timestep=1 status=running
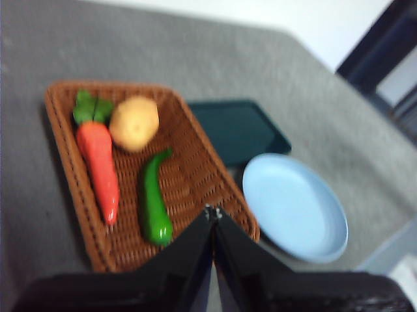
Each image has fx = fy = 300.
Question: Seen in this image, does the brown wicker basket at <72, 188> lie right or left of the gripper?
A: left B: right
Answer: A

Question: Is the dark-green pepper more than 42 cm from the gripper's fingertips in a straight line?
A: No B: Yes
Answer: A

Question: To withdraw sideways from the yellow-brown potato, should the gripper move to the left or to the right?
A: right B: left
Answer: A

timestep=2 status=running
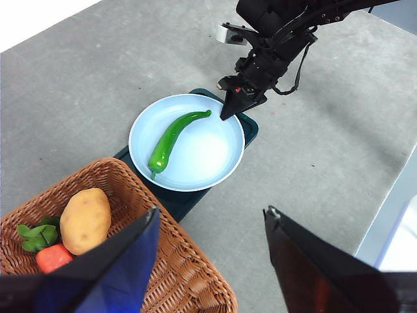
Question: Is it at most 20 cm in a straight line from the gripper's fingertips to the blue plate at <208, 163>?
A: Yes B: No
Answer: B

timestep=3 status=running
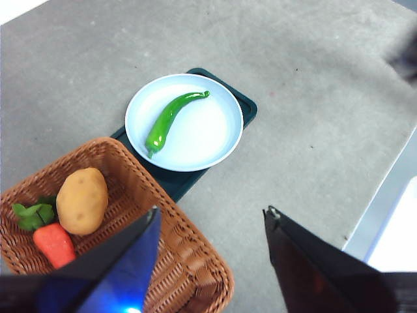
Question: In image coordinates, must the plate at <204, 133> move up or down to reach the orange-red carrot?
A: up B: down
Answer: B

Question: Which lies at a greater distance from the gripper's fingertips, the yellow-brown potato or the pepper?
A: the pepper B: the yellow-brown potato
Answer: A

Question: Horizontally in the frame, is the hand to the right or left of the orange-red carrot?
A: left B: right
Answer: B

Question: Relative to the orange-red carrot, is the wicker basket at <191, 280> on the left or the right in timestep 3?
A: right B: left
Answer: A

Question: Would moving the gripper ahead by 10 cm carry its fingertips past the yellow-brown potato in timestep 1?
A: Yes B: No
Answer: B

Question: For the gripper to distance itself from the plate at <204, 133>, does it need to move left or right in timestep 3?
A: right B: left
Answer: A

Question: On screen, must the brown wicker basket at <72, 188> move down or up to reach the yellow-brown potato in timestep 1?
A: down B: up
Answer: B

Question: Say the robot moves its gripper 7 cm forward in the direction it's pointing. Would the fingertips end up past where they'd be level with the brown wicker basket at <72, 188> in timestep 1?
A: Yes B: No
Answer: B

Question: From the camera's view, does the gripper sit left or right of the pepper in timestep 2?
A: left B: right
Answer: B

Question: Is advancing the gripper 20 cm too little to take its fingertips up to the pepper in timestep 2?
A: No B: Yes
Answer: B

